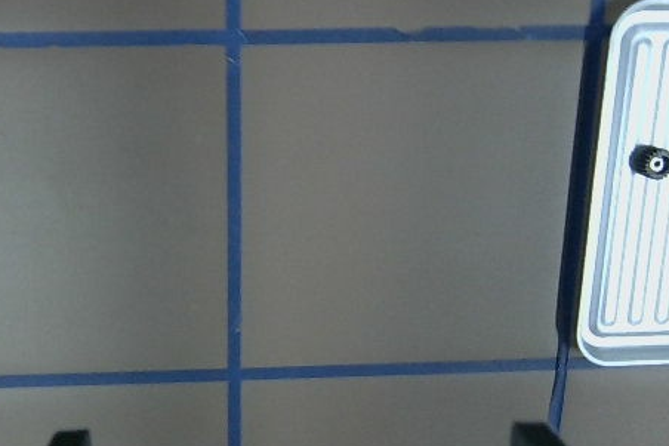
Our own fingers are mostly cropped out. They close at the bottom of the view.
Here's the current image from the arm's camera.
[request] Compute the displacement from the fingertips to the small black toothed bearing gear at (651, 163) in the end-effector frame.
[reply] 26.1 cm right, 4.4 cm up and 31.1 cm forward
